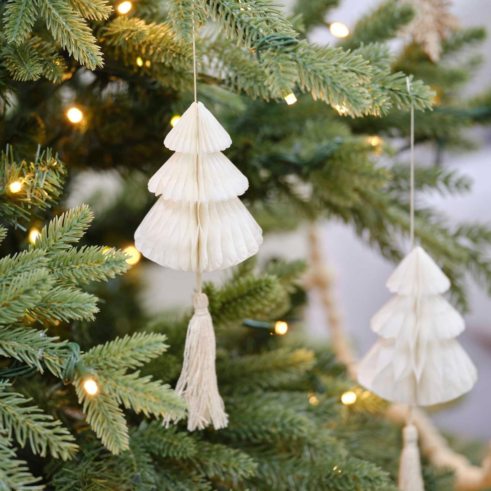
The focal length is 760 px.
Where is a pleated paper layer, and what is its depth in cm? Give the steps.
Location: (198, 234)
Edge pixels: (134, 235), (261, 234)
Size in the image = √((261 - 134)² + (235 - 234)²) = 127 px
Actual size ≈ 7.3 cm
Depth = focal length · actual size / size in the image = 760 · 7.3 / 127 = 43.7 cm
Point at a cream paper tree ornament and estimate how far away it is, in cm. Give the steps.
Location: (198, 240)
Edge pixels: (196, 103), (201, 427)
Size in the image = √((201 - 196)² + (427 - 103)²) = 324 px
Actual size ≈ 18.6 cm
Depth = focal length · actual size / size in the image = 760 · 18.6 / 324 = 43.6 cm
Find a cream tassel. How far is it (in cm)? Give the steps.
Location: (201, 372)
Edge pixels: (198, 293), (203, 428)
Size in the image = √((203 - 198)² + (428 - 293)²) = 135 px
Actual size ≈ 8.2 cm
Depth = focal length · actual size / size in the image = 760 · 8.2 / 135 = 46.2 cm
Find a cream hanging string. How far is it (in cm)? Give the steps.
Location: (195, 100)
Edge pixels: (193, 2), (199, 292)
Size in the image = √((199 - 193)² + (292 - 2)²) = 290 px
Actual size ≈ 17.5 cm
Depth = focal length · actual size / size in the image = 760 · 17.5 / 290 = 45.9 cm
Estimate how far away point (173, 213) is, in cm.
44.0
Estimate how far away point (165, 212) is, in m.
0.443
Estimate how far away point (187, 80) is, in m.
0.475
